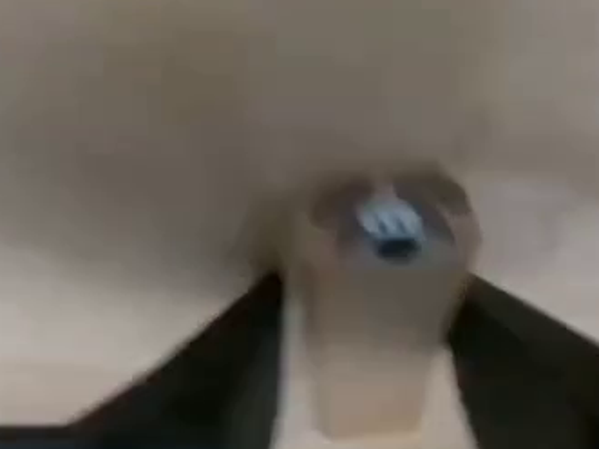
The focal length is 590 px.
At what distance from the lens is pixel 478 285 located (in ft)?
0.32

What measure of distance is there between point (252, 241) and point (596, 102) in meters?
0.05

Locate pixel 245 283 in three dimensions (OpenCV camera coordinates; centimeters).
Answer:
(-0.9, 1.0, 10.4)

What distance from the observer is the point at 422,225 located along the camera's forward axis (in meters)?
0.08

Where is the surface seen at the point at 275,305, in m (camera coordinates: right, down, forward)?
(-0.004, 0.012, 0.093)

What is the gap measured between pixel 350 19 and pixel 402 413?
8.6 cm

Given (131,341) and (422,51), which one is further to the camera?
(131,341)

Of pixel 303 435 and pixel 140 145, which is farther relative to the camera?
pixel 303 435

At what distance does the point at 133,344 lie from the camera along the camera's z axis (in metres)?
0.12

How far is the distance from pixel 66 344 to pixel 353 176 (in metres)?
0.07

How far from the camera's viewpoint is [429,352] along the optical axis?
0.10 m

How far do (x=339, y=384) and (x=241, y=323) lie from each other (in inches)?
1.24

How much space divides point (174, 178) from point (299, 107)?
0.02 m

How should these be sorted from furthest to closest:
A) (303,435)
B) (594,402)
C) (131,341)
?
(303,435)
(131,341)
(594,402)

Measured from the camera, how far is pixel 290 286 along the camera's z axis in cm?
10.6

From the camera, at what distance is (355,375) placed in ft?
0.34

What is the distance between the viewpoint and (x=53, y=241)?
0.09 metres

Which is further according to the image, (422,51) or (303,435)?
(303,435)

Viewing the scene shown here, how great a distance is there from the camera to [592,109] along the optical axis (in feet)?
0.25

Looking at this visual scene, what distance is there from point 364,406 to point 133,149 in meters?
0.07

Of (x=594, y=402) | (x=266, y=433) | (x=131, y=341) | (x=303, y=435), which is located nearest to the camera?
(x=594, y=402)

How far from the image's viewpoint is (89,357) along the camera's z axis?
4.82 inches

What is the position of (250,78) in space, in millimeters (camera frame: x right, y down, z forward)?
(-6, -17, 66)
